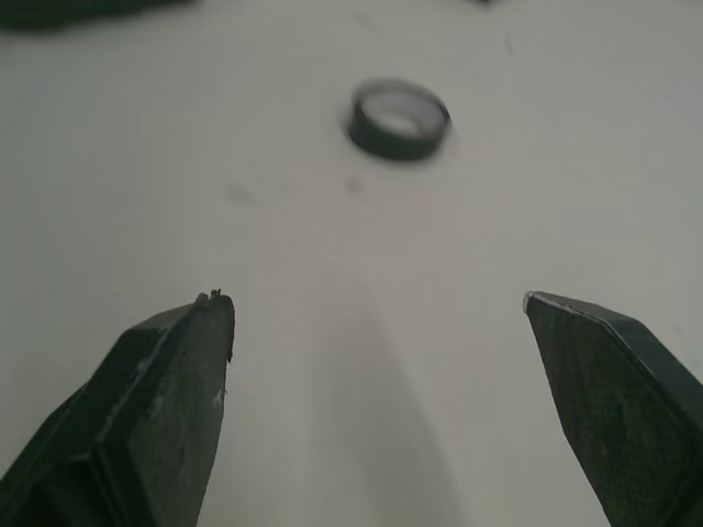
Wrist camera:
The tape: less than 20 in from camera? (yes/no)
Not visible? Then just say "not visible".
yes
